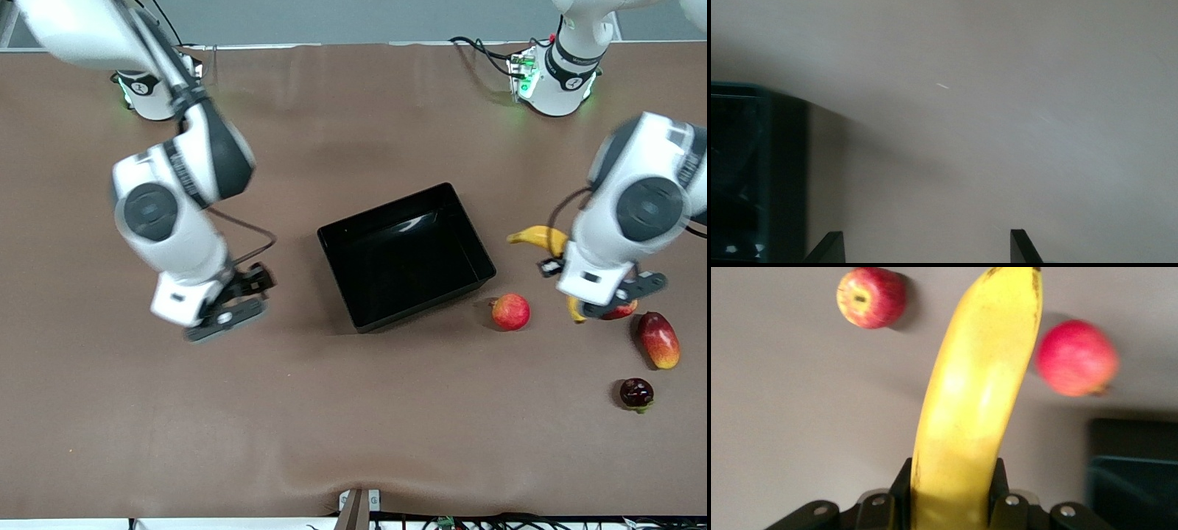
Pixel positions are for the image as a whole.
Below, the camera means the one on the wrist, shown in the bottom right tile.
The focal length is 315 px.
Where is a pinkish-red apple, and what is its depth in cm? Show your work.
Position in the image: (1077, 357)
Opposite edges: (1048, 331), (1104, 388)
Span in pixels = √((1104 - 1048)² + (388 - 331)²) = 80 px
True span ≈ 7.9 cm
Depth = focal length × true span / span in pixels = 315 × 7.9 / 80 = 31.1 cm
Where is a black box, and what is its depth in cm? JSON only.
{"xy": [1157, 486], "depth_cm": 37.3}
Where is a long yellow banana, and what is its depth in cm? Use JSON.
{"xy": [979, 389], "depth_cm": 11.3}
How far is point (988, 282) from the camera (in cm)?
11.5
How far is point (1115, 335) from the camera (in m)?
0.341
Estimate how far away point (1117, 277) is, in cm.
32.5
